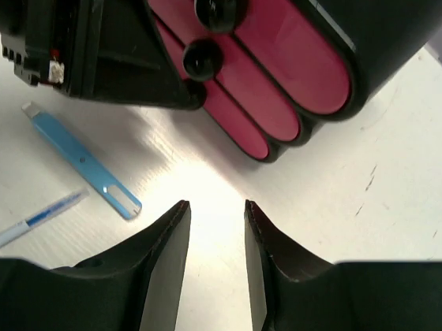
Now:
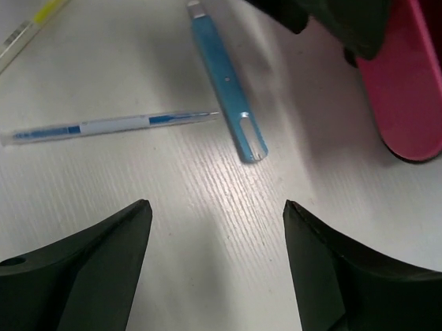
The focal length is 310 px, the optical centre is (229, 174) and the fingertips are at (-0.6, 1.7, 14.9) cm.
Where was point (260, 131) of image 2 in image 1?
[129, 191]
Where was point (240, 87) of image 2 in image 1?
[98, 162]
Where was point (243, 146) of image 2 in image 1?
[119, 208]
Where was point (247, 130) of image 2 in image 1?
[117, 195]
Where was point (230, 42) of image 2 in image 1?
[73, 124]
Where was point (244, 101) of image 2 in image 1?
[106, 172]
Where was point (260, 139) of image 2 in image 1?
[131, 198]
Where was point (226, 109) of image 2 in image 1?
[92, 184]
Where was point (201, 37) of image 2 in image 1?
[45, 132]
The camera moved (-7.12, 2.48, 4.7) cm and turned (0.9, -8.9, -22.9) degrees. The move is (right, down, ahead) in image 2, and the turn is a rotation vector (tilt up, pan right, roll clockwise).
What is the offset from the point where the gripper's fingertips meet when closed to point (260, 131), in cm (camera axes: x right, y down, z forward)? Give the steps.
Same point in image 1: (129, 191)
Lens distortion: small
With the camera's turn undone = (129, 191) rotated by (-0.9, 8.9, 22.9) degrees = (179, 166)
Shift in x = 179 - 260 = -81 px
Pixels from centre = 179 - 229 = -50 px
Depth = (focal length · move right - pixels from centre · move ahead) / shift = (310 · (-7.12) - (-50) · 4.7) / (-81) = (-2207.2 - (-235)) / (-81) = -1972.2 / (-81) = 24.3 cm
Right of the camera = (x - centre x) · depth / focal length = (260 - 229) · 24.3 / 310 = 2.4 cm
Down from the camera = (y - centre y) · depth / focal length = (131 - 174) · 24.3 / 310 = -3.4 cm
Offset = (right, down, depth) - fingertips = (2.4, -3.4, 24.3) - (-0.6, 1.7, 14.9) = (3.0, -5.1, 9.4) cm
Between the fingers? no
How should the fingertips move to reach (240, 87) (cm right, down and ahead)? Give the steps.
Same point in image 1: (98, 162)
Lens distortion: small
With the camera's turn undone = (98, 162) rotated by (-0.9, 8.9, 22.9) degrees = (164, 129)
Shift in x = 164 - 240 = -76 px
Pixels from centre = 164 - 229 = -65 px
Depth = (focal length · move right - pixels from centre · move ahead) / shift = (310 · (-7.12) - (-65) · 4.7) / (-76) = (-2207.2 - (-305.5)) / (-76) = -1901.7 / (-76) = 25.0 cm
Right of the camera = (x - centre x) · depth / focal length = (240 - 229) · 25.0 / 310 = 0.9 cm
Down from the camera = (y - centre y) · depth / focal length = (87 - 174) · 25.0 / 310 = -7.0 cm
Offset = (right, down, depth) - fingertips = (0.9, -7.0, 25.0) - (-0.6, 1.7, 14.9) = (1.5, -8.7, 10.1) cm
Between the fingers? no
